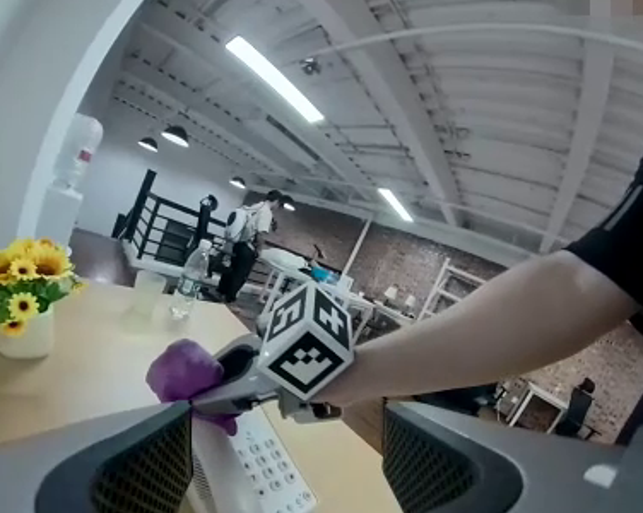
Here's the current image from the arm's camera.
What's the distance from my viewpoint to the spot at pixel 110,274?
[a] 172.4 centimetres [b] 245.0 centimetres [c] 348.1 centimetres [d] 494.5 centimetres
b
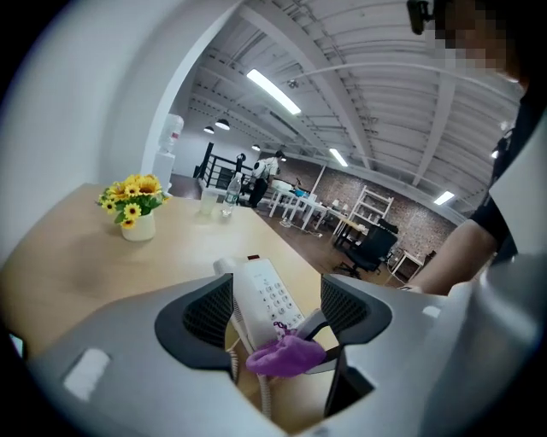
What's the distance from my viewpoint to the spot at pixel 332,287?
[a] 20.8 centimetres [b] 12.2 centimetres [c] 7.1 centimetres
c
